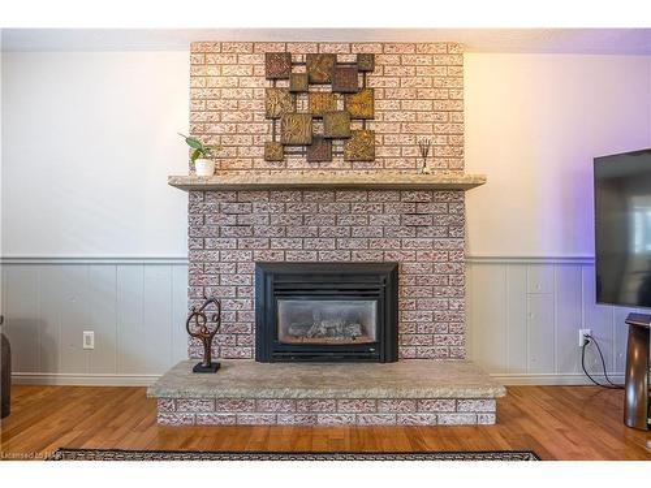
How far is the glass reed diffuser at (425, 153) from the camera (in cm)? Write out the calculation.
Endpoints: (424, 137), (424, 174)
Actual size ≈ 23.6 cm
Size in pixels = 174 - 137 = 37 px
Focal length ≈ 460 px
Depth = focal length · actual size / size in pixels = 460 · 23.6 / 37 = 293.4 cm
